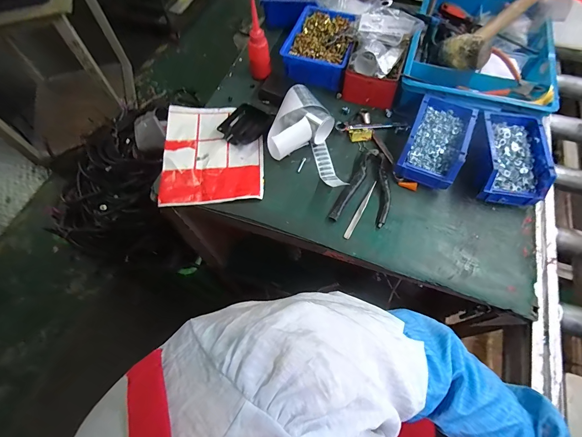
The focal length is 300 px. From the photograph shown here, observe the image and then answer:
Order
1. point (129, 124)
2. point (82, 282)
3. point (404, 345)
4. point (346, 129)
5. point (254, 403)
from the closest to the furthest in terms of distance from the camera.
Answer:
point (254, 403)
point (404, 345)
point (346, 129)
point (129, 124)
point (82, 282)

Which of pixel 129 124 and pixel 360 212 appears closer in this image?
pixel 360 212

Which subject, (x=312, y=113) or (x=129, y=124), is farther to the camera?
(x=129, y=124)

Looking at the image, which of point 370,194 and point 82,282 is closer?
point 370,194

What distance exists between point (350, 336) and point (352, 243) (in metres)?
0.33

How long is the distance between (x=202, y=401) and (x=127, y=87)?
6.901ft

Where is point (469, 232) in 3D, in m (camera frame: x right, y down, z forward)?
(0.314, 0.025, 0.532)

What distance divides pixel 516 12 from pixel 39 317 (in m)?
1.95

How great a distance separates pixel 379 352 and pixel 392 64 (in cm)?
63.3

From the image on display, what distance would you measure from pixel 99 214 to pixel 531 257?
957mm

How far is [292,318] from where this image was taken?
174 millimetres

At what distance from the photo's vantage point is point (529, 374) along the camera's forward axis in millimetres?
453

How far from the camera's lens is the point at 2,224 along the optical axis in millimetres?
1537

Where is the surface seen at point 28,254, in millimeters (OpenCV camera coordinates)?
(-1170, 158, 1346)

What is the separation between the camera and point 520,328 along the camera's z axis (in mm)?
513

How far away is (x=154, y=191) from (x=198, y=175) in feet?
0.28

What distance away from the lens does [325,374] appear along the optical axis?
0.490 ft

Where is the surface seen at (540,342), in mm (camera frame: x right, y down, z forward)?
(387, 193, 470)

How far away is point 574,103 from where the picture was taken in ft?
3.29

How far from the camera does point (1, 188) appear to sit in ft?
5.36

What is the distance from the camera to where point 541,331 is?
478 millimetres

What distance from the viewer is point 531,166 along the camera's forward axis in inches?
21.30

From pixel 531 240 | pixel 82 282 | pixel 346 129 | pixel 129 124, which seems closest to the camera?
pixel 531 240
